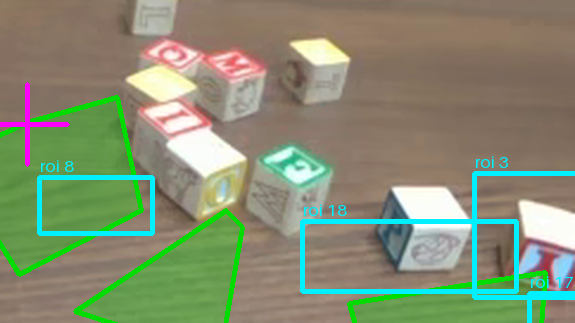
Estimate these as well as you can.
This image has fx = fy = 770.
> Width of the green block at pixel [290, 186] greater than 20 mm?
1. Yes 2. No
1
